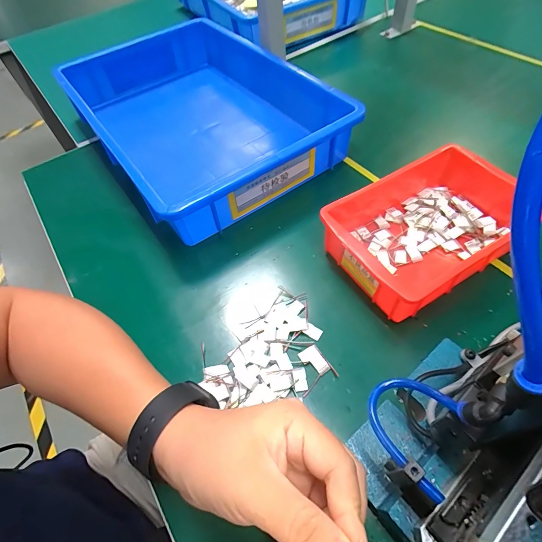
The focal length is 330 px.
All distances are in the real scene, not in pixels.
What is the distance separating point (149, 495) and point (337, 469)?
1.238ft

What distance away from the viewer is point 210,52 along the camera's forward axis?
63.3 centimetres

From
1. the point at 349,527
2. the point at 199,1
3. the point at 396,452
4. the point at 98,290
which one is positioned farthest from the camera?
the point at 199,1

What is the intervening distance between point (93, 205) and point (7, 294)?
0.600 feet

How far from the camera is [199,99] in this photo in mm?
602

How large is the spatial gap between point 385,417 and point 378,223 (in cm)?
21.7

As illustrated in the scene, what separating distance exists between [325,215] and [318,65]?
18.21 inches

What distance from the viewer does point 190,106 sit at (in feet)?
1.961

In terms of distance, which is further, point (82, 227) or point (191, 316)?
point (82, 227)

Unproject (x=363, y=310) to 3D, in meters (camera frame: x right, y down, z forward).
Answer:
(0.096, 0.041, 0.342)

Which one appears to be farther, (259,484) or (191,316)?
(191,316)

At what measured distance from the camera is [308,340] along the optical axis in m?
0.324

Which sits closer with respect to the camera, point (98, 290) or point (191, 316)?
point (191, 316)

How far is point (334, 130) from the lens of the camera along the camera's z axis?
400 millimetres

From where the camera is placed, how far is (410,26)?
0.702 metres

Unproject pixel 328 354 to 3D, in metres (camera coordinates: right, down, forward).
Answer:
(0.055, 0.080, 0.315)

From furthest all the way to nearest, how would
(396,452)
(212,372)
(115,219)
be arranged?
(115,219), (212,372), (396,452)

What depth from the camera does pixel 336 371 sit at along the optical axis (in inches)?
12.02

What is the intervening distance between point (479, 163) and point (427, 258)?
0.139 meters

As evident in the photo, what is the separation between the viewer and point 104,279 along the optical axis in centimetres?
39.2

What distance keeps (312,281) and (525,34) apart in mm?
1034

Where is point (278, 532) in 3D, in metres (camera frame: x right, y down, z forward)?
(0.004, 0.125, 0.158)

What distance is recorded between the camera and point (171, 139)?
21.73 inches
